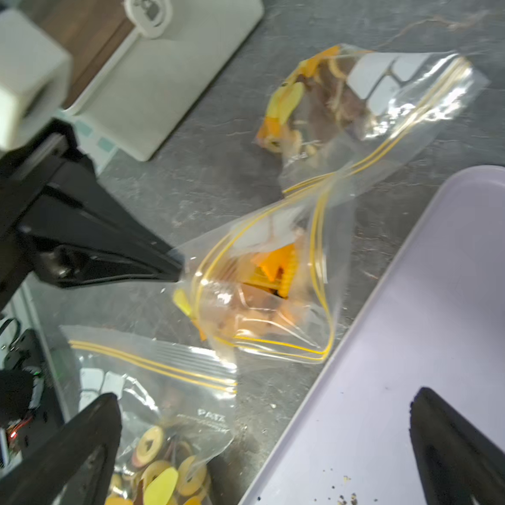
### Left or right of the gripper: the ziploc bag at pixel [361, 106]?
right

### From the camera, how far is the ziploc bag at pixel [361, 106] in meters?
0.262

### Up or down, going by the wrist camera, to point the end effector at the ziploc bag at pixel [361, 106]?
up

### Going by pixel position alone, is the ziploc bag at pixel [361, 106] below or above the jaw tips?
above

